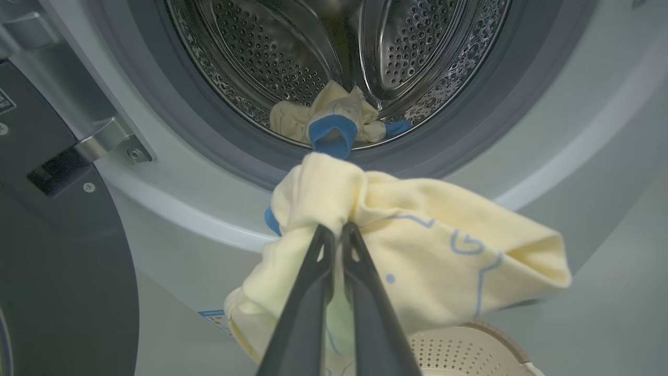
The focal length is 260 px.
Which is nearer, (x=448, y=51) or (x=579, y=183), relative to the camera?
(x=579, y=183)

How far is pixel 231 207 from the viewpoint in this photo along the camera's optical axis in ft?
0.768

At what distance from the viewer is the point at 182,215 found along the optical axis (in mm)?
224

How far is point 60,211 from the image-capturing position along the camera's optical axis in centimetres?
14.1

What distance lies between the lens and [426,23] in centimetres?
39.9

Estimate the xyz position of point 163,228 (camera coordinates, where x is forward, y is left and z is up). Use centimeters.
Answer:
(22.4, 15.0, -2.6)

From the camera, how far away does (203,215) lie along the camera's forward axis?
0.234m

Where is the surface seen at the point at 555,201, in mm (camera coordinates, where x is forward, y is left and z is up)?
(221, -196, -2)

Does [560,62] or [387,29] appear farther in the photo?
[387,29]

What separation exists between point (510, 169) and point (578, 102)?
6.4 cm

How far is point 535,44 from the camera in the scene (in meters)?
0.160

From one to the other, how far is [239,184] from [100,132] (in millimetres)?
96

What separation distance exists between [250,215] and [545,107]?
0.828ft

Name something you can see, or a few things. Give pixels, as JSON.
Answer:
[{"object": "washing machine door", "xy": [58, 272]}, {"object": "clothes", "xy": [326, 117]}]

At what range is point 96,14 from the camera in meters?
0.132

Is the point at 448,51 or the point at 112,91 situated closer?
the point at 112,91

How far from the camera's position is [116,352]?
0.172 meters

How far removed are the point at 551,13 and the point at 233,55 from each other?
1.381 ft
